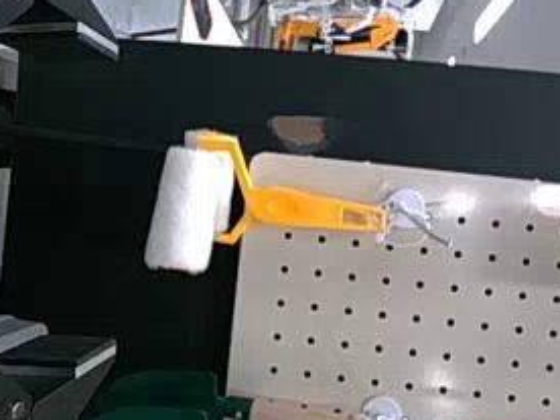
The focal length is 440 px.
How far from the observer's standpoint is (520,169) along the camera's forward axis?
1.249 feet

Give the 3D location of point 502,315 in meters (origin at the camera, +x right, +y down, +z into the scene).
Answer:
(0.188, 0.090, 0.357)

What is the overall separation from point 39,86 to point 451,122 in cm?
39.0

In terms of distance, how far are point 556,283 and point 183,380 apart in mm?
320

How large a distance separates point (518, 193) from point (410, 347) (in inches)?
6.31

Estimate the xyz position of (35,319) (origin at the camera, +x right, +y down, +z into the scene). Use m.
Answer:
(-0.224, 0.101, 0.426)

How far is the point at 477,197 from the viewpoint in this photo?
360 millimetres

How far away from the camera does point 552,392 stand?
0.353m

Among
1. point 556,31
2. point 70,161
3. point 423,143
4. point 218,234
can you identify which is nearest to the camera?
point 218,234

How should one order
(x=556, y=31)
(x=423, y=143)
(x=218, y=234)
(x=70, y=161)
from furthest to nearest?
(x=556, y=31) > (x=70, y=161) > (x=423, y=143) > (x=218, y=234)

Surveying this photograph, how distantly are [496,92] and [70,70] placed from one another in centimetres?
40.1

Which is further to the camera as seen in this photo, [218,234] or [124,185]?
[124,185]

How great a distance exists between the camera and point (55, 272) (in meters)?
0.424

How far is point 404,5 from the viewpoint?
3146mm

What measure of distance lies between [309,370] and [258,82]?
0.864 feet

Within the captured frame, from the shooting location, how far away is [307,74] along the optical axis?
406 mm

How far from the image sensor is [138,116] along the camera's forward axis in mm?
425

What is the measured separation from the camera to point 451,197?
1.189ft

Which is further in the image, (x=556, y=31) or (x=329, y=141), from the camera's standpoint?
(x=556, y=31)

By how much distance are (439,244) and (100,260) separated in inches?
12.00

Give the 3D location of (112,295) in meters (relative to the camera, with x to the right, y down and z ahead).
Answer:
(-0.152, 0.078, 0.417)

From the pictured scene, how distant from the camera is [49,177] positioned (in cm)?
42.6

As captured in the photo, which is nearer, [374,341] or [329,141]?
[374,341]
